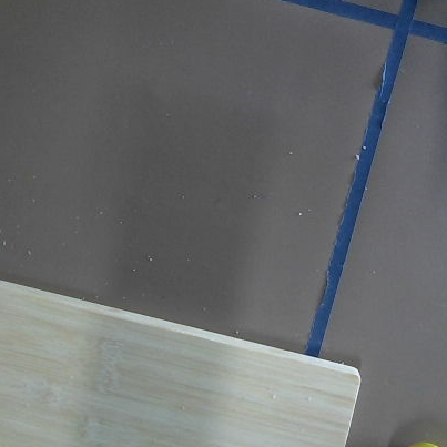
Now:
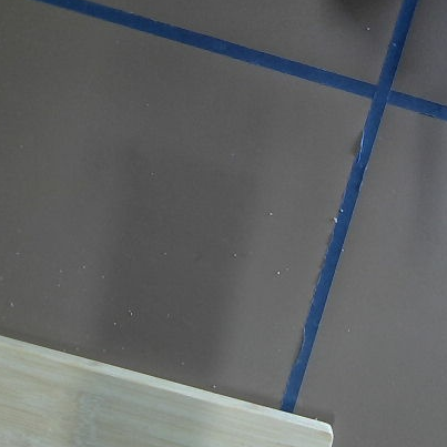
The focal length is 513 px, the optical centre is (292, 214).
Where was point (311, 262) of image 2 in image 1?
[333, 202]
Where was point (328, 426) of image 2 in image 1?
[355, 369]
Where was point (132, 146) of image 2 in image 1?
[146, 87]
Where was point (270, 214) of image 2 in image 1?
[290, 153]
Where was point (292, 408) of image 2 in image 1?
[317, 353]
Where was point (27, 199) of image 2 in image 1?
[41, 144]
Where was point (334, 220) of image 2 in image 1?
[356, 157]
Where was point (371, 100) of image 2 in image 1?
[392, 31]
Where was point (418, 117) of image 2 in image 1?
[442, 47]
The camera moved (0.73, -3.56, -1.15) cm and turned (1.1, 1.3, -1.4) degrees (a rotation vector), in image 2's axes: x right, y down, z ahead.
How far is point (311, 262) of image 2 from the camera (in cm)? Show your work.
Match in image 1: (333, 202)
Lens distortion: small
With the camera's turn undone = (333, 202) rotated by (-1.1, -1.3, 1.4) degrees = (321, 213)
Disparity in y = 213 − 262 = -49 px
Pixels from centre = 213 − 214 = -1 px
Depth = (focal length × move down − pixels from centre × move ahead) ÷ disparity = (513 × (-3.56) − (-1) × (-1.15)) ÷ (-49) = (-1826.28 − 1.15) ÷ (-49) = -1827.43 ÷ (-49) = 37.3 cm
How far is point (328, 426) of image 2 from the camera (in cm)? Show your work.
Match in image 1: (355, 369)
Lens distortion: small
With the camera's turn undone = (355, 369) rotated by (-1.1, -1.3, 1.4) degrees = (340, 381)
Disparity in y = 381 − 426 = -45 px
Pixels from centre = 381 − 214 = 167 px
Depth = (focal length × move down − pixels from centre × move ahead) ÷ disparity = (513 × (-3.56) − 167 × (-1.15)) ÷ (-45) = (-1826.28 − (-192.05)) ÷ (-45) = -1634.23 ÷ (-45) = 36.3 cm
